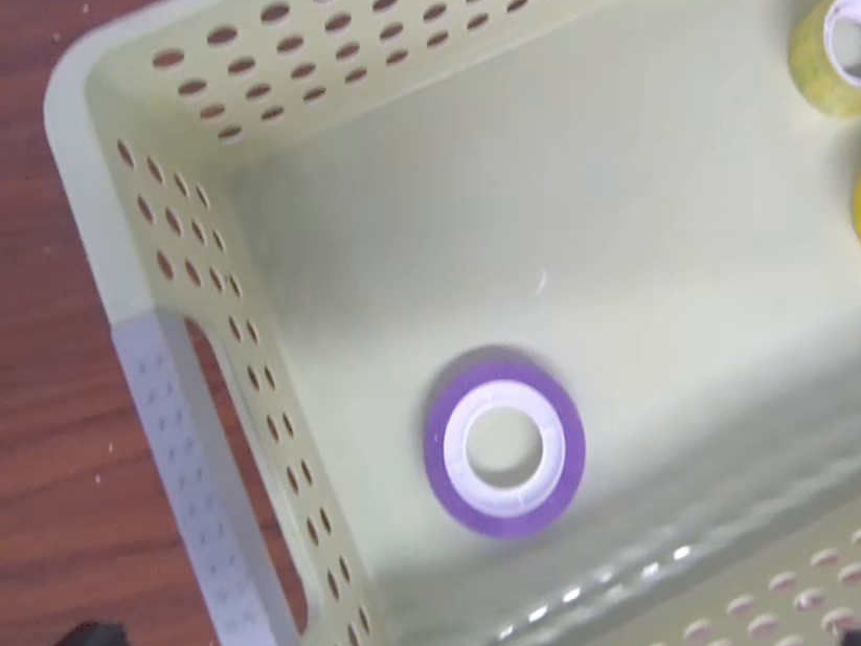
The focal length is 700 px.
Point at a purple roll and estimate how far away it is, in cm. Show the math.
Position in the image: (502, 509)
Opposite edges: (425, 449), (585, 449)
Size in the image = 585 - 425 = 160 px
Real size ≈ 5.3 cm
Distance = focal length × real size / size in the image = 700 × 5.3 / 160 = 23.2 cm
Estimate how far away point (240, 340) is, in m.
0.20
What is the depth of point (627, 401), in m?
0.24
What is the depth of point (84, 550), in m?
0.23
